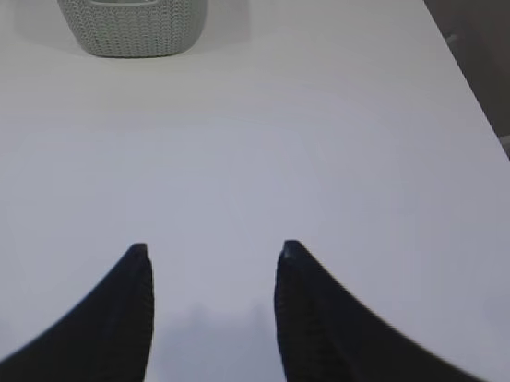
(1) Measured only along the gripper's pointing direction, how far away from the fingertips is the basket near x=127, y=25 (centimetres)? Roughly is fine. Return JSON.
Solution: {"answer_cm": 37}
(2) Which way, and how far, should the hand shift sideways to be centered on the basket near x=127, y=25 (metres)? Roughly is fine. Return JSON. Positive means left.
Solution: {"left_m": 0.08}
